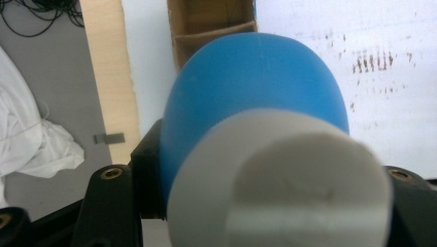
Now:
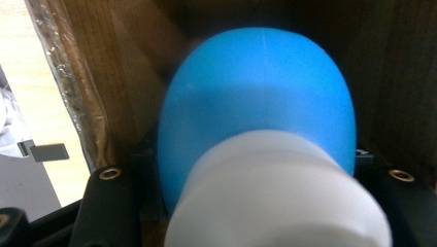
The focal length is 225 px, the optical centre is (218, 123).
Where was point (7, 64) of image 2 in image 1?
[102, 88]
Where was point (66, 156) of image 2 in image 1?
[124, 141]
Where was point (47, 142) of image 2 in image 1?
[114, 132]
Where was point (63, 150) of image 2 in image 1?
[122, 137]
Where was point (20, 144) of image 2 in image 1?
[94, 136]
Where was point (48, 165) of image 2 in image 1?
[112, 146]
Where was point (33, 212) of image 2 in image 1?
hidden
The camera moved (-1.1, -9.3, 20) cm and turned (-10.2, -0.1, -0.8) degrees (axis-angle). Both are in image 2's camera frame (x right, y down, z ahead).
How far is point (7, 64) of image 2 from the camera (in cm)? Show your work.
Same point in image 1: (102, 88)
Lens distortion: small
Without the rotation = (102, 88) rotated by (10.2, 0.1, 0.8) degrees = (98, 44)
Parallax in x = 98 - 7 = 91 px
Pixels from centre = 98 - 218 = -120 px
Depth = (focal length * move right - pixels from centre * move ahead) / parallax = (225 * (-1.1) - (-120) * 20) / 91 = (-247.5 - (-2400)) / 91 = 2152.5 / 91 = 23.7 cm
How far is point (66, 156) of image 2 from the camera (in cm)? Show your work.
Same point in image 1: (124, 141)
Lens distortion: small
Without the rotation = (124, 141) rotated by (10.2, 0.1, 0.8) degrees = (124, 100)
Parallax in x = 124 - 66 = 58 px
Pixels from centre = 124 - 218 = -94 px
Depth = (focal length * move right - pixels from centre * move ahead) / parallax = (225 * (-1.1) - (-94) * 20) / 58 = (-247.5 - (-1880)) / 58 = 1632.5 / 58 = 28.1 cm
